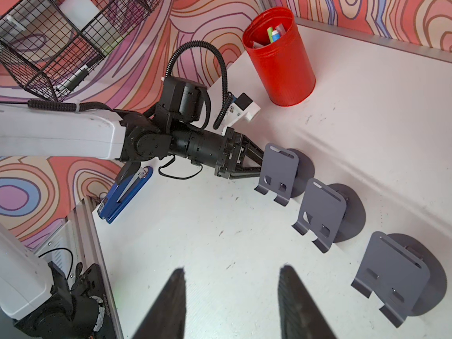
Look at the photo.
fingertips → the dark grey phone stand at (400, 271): 27 cm
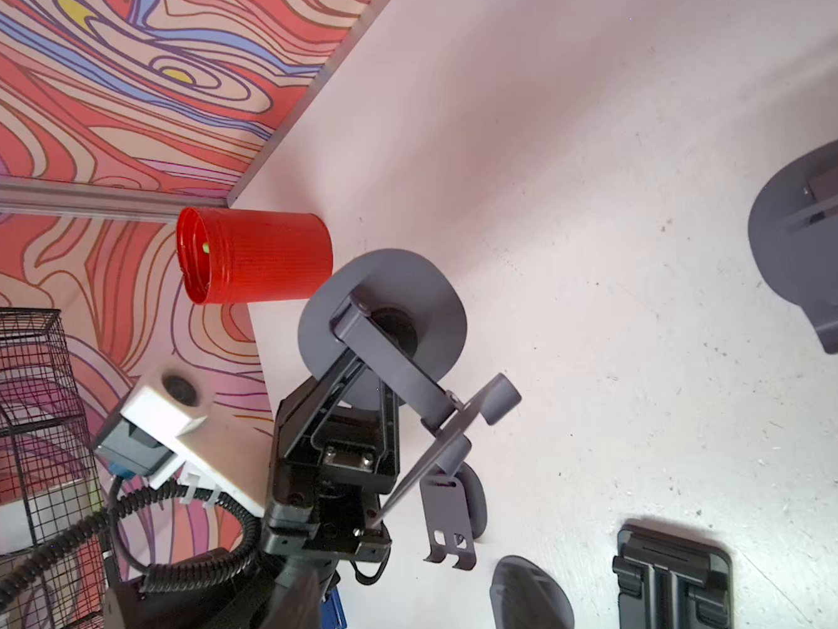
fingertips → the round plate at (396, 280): 14 cm
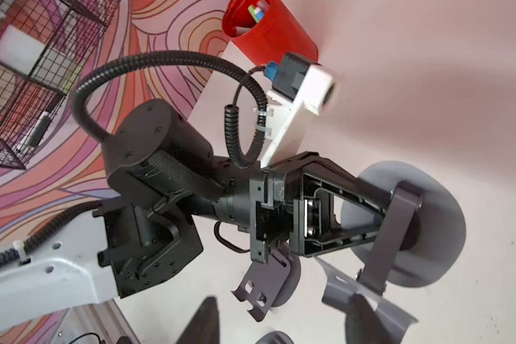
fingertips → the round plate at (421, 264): 18 cm
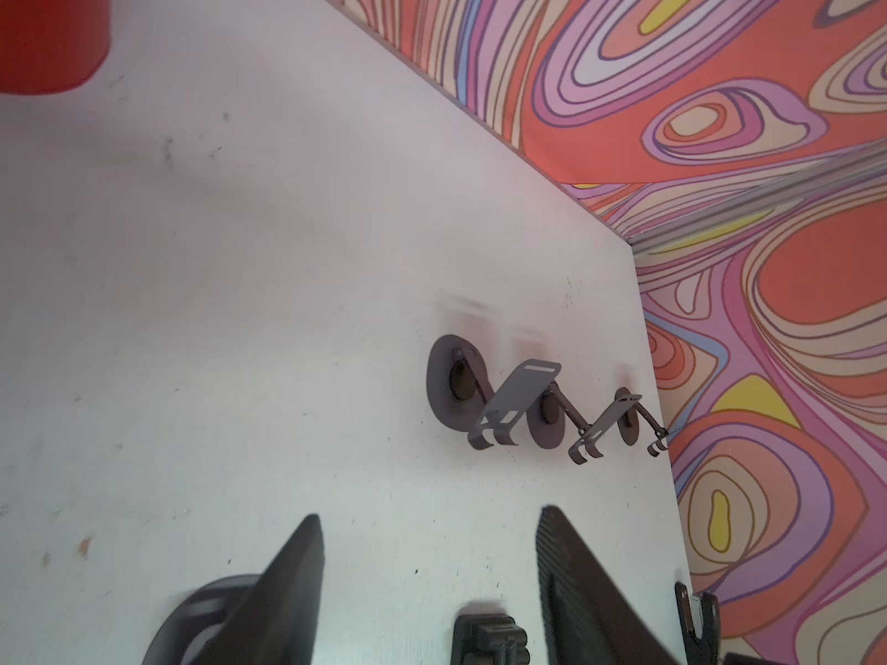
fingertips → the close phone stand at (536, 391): 24 cm
